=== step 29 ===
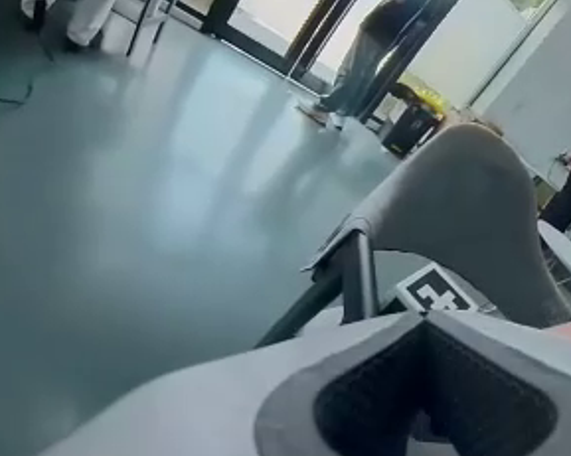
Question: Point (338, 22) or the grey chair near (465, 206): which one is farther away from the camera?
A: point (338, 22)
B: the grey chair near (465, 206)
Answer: A

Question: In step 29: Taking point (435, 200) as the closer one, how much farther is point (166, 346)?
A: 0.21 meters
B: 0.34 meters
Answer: B

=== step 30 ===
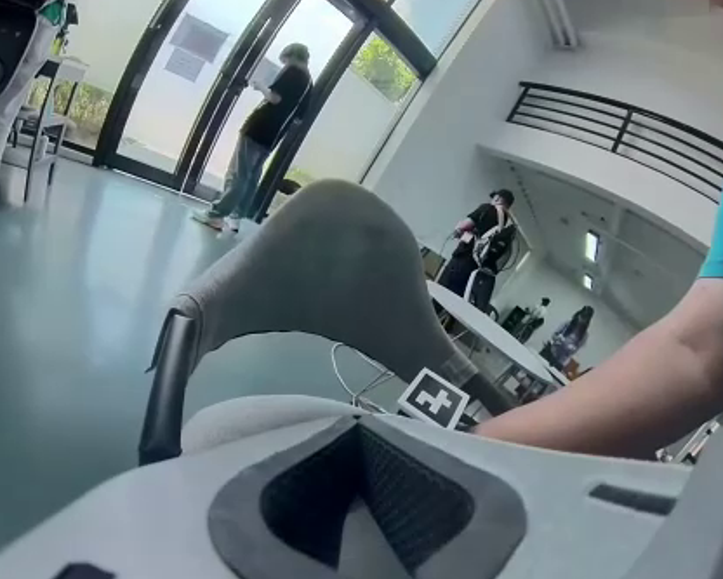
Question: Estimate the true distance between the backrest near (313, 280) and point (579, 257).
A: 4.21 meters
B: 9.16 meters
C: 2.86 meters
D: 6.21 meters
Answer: D

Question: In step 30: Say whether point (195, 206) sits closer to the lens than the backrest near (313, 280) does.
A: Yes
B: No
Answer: B

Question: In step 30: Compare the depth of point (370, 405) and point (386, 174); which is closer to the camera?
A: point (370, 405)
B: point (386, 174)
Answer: A

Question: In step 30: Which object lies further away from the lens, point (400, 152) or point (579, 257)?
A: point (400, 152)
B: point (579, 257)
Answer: B

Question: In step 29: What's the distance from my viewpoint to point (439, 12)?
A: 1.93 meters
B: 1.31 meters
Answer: A

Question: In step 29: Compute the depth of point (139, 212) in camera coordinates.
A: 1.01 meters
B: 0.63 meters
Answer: A

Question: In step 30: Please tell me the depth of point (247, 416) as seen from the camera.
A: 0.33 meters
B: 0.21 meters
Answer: A

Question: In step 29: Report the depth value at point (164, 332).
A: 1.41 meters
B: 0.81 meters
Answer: B

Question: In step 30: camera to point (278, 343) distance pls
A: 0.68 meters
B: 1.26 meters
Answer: B

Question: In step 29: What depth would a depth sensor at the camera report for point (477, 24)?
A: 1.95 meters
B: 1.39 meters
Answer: A

